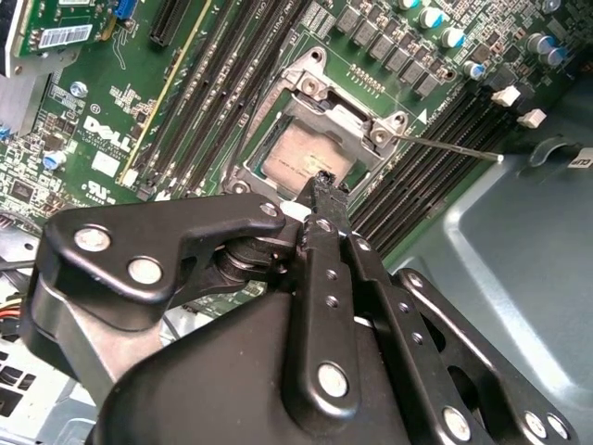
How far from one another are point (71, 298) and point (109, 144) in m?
0.163

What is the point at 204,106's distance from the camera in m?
0.192

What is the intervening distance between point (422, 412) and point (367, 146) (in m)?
0.155

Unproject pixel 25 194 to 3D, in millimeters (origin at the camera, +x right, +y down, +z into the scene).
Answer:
(-163, -16, 219)

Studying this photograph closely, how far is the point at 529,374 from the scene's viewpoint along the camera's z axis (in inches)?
5.54

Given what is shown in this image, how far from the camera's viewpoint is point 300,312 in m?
0.078

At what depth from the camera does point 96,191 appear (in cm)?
21.9

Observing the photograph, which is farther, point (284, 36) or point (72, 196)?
point (72, 196)

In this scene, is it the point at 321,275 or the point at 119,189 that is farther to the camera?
the point at 119,189

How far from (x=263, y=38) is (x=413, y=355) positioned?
0.521ft

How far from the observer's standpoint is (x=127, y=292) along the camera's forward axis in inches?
2.47

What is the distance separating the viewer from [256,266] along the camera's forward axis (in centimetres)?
11.2

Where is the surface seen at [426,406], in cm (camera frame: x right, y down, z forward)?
(2.4, 3.4, 6.6)

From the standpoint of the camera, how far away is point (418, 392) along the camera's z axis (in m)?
0.069

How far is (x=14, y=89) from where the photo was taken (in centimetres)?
17.8

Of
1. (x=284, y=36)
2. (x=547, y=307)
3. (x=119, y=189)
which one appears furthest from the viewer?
(x=119, y=189)

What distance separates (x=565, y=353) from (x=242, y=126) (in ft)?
0.580
